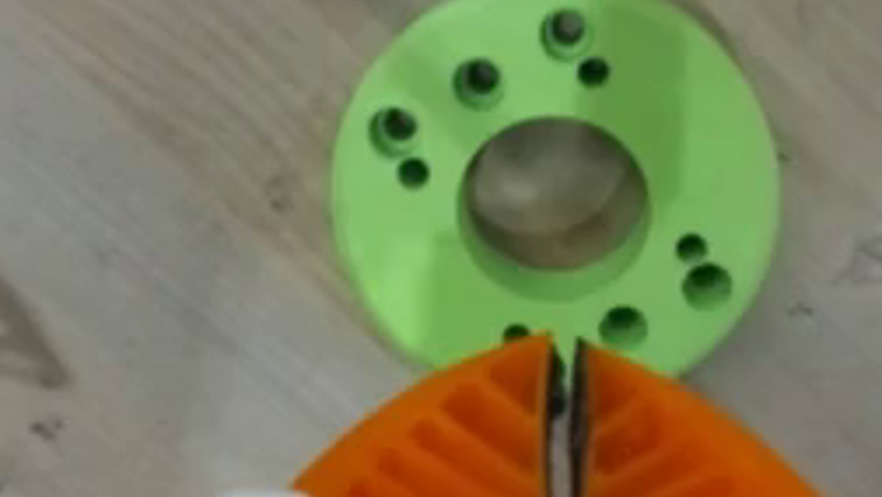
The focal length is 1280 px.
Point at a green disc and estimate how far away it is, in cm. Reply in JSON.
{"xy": [561, 57], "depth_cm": 24.5}
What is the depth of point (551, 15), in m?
0.244
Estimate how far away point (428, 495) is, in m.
0.150
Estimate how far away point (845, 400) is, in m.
0.289
